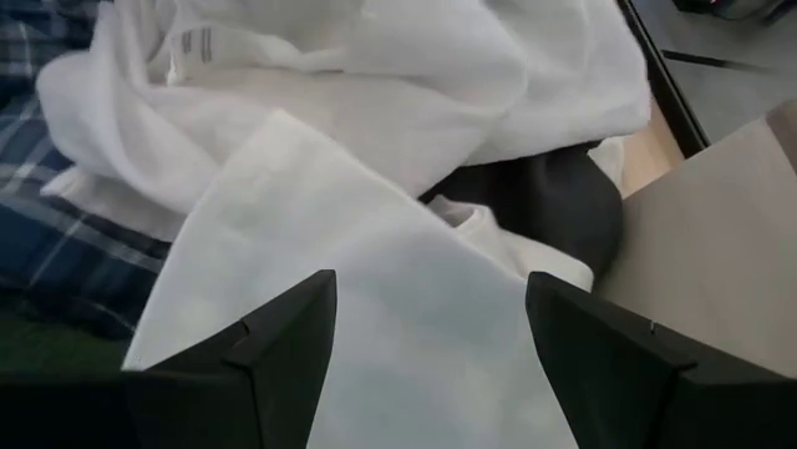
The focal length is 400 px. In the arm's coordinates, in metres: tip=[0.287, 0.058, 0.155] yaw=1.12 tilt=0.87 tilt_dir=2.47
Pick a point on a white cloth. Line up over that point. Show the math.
White cloth: pixel (411, 313)
Going straight down, the gripper lands at: (417, 309)
Gap right in the picture ≈ -0.001 m
Gap up in the picture ≈ 0.000 m
Picture right, in the arm's axes = (cos(yaw), sin(yaw)) = (cos(1.12), sin(1.12)) = (0.436, 0.900)
Picture up, in the arm's axes = (-sin(yaw), cos(yaw)) = (-0.900, 0.436)
Move = gap right · picture right + gap up · picture up = -0.001 · (0.436, 0.900) + 0.000 · (-0.900, 0.436) = (0.000, -0.001) m
New position = tip + move = (0.287, 0.058) + (0.000, -0.001) = (0.287, 0.057) m
Distance to move = √(0.000² + (-0.001)²) = 0.001 m
Lined up before moving (within 0.02 m)? 0.001 < 0.02, so yes
